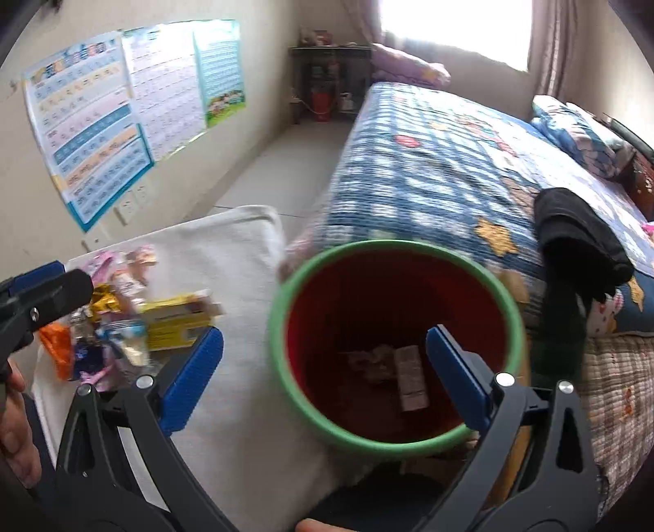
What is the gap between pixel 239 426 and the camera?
21.6 cm

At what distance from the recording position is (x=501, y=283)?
23.2 cm

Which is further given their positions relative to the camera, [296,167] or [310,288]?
[296,167]

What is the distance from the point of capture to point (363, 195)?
39.8 centimetres

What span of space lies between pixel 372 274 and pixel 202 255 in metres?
0.272

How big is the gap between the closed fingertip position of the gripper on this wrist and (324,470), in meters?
0.189

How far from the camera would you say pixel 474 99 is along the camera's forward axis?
67.84 inches

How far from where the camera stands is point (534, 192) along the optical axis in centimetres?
51.7

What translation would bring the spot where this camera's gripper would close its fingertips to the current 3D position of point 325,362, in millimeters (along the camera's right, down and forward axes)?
(0, 98, 173)

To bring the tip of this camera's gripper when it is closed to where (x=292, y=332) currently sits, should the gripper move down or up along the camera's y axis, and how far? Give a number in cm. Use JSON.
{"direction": "down", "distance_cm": 4.1}

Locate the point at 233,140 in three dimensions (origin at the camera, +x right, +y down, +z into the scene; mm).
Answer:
(-529, -668, 1279)

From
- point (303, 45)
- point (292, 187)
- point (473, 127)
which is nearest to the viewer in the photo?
point (473, 127)

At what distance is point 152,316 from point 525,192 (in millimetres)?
842

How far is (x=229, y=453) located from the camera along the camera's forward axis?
193 millimetres

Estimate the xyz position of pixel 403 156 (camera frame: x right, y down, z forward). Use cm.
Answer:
(17.7, -22.4, 51.7)

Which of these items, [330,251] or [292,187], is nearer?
[330,251]

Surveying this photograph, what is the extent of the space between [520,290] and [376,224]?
0.708ft

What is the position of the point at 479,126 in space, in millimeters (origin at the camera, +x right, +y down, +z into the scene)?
(677, -571, 845)

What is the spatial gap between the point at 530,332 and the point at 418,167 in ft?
1.321

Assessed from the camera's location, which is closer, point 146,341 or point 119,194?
point 146,341

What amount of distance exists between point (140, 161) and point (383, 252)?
0.924 meters

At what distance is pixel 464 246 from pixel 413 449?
29.2cm

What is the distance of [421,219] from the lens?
35.9 centimetres

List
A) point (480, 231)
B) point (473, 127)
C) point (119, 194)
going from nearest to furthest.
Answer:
point (480, 231) < point (119, 194) < point (473, 127)

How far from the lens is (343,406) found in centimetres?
25.6

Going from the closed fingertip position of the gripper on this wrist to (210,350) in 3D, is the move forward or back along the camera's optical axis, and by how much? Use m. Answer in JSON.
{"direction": "back", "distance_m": 0.034}

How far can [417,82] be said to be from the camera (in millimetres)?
1450
